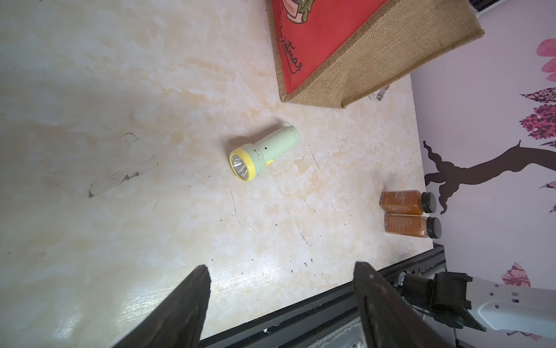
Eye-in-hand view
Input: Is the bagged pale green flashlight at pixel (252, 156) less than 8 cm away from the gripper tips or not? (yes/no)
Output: No.
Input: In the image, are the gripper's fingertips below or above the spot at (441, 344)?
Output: Above.
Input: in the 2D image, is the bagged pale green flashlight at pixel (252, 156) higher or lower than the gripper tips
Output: Higher.
